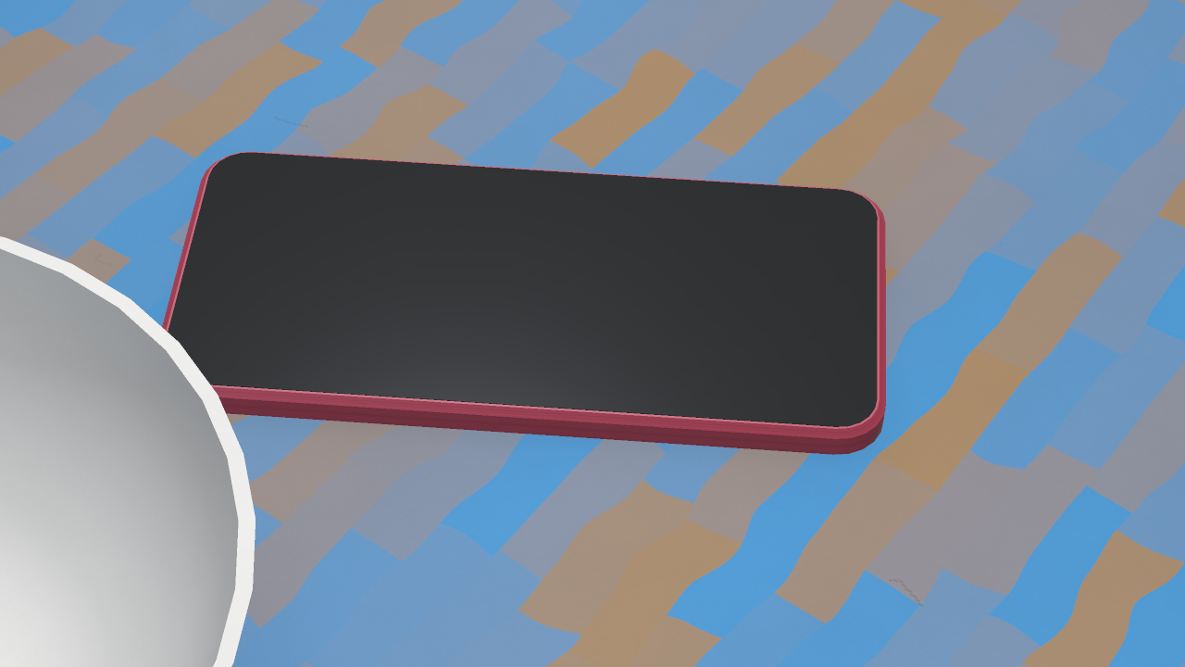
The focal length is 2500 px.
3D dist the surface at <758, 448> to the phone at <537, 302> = 0.059 m
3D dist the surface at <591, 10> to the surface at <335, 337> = 0.131 m
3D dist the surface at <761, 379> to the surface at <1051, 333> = 0.069 m
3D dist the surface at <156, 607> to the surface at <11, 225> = 0.135 m
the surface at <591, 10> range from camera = 0.620 m
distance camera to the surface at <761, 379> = 0.526 m
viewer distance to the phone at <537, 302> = 0.540 m
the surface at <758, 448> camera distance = 0.521 m
